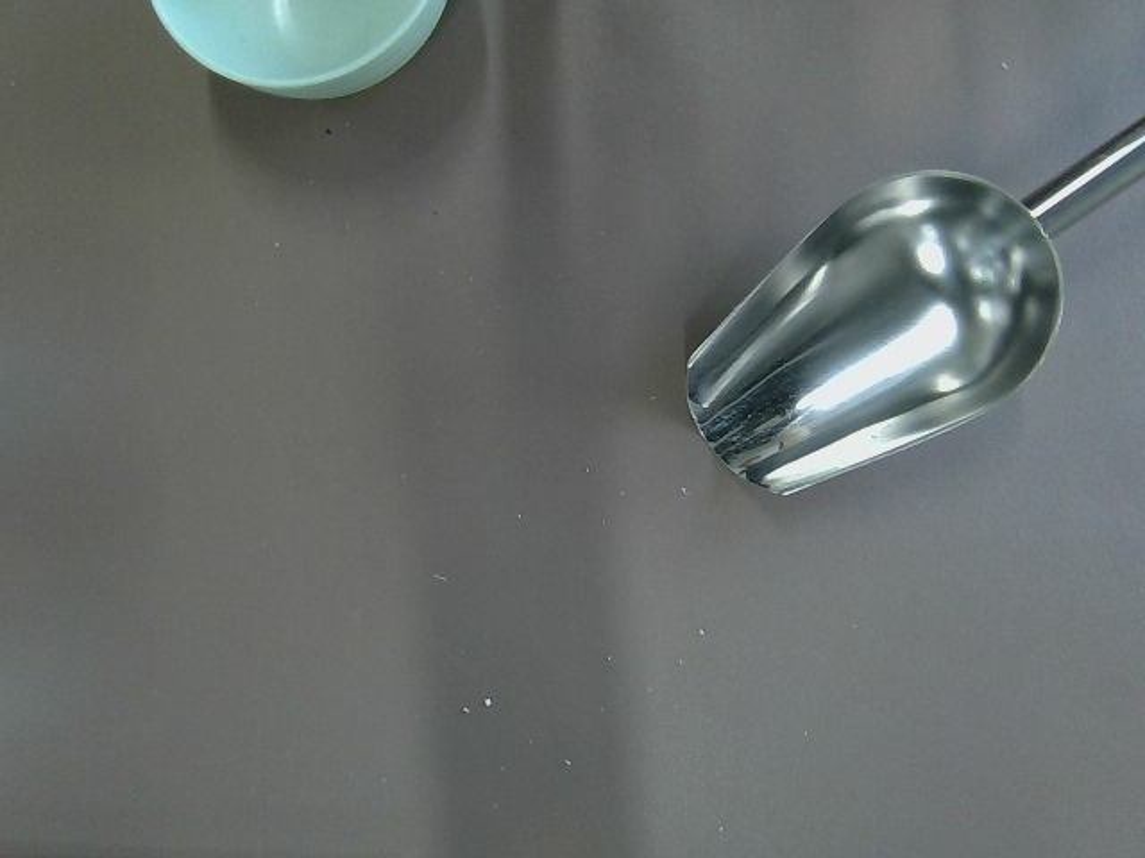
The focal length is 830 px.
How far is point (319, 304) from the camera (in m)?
0.389
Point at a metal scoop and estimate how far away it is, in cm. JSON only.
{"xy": [877, 333], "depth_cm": 33.1}
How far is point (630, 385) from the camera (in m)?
0.369
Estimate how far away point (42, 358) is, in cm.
40.8
